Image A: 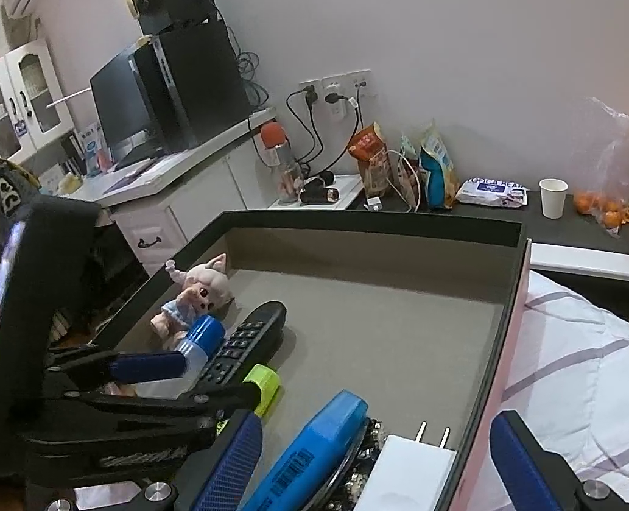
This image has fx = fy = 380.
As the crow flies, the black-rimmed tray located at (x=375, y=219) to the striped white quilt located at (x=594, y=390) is 189 millimeters.
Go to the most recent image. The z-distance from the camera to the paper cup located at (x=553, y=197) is 778 millimeters.
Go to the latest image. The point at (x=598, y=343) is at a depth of 176 millimeters.
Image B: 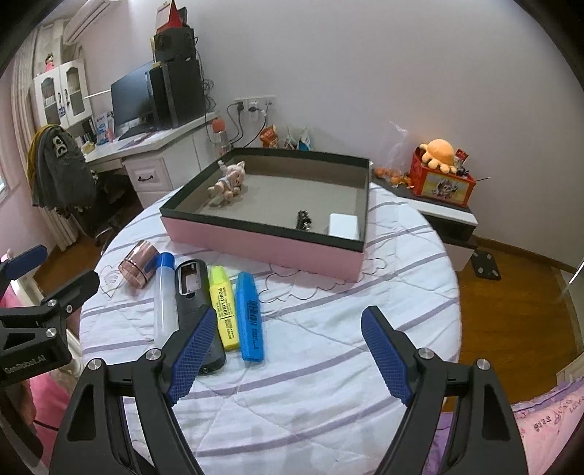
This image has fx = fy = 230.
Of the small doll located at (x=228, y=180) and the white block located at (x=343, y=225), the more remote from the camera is the small doll.
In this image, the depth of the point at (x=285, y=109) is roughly 1039 millimeters.
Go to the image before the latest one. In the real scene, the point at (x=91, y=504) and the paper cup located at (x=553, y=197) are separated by 999 millimeters, point to point.
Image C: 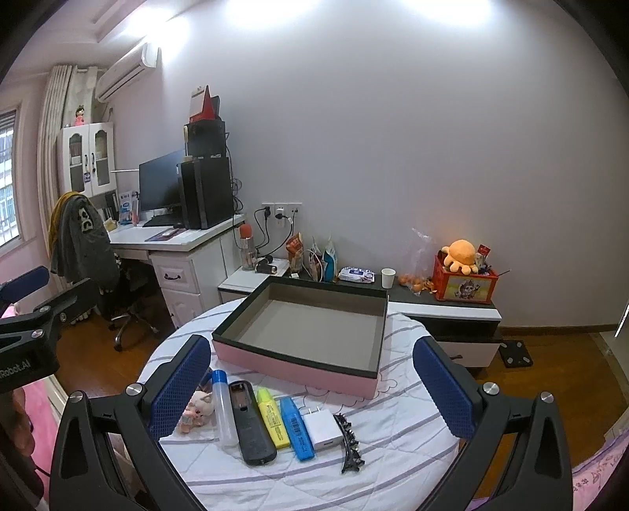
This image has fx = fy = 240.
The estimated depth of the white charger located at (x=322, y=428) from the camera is 263 millimeters.
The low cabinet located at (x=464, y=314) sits 960 millimeters from the camera.
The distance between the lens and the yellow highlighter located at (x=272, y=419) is 284 millimeters.
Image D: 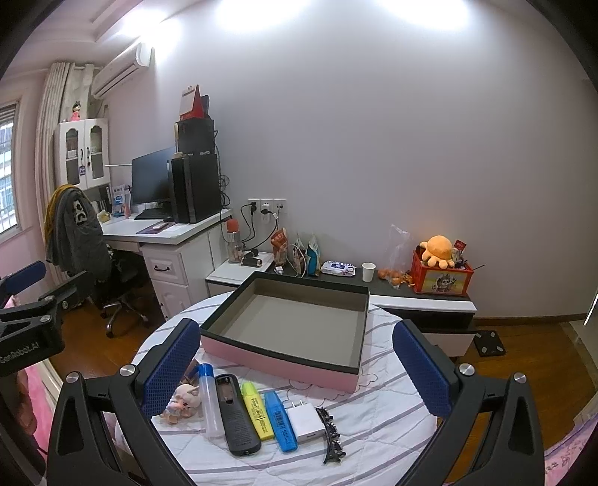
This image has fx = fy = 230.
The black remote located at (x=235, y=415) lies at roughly 262 millimeters from the camera.
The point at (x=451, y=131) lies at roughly 895 millimeters from the camera.
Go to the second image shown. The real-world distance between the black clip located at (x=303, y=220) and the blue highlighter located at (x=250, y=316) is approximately 157 millimeters.
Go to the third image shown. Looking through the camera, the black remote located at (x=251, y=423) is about 275 millimeters away.
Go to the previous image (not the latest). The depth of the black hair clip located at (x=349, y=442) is 247 millimeters.
